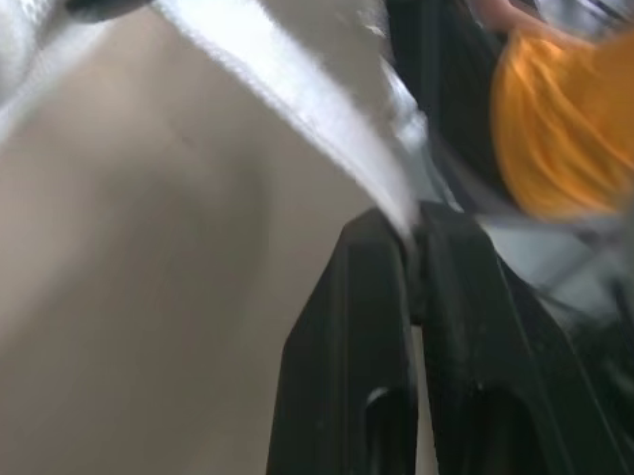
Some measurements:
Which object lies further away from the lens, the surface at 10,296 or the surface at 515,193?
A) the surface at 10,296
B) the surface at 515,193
B

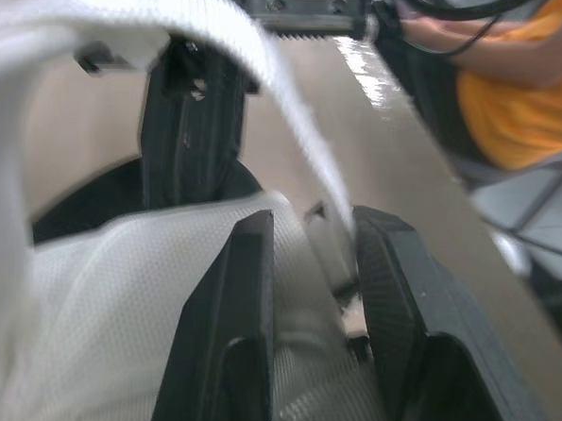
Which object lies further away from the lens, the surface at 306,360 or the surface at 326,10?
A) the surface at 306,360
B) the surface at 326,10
B

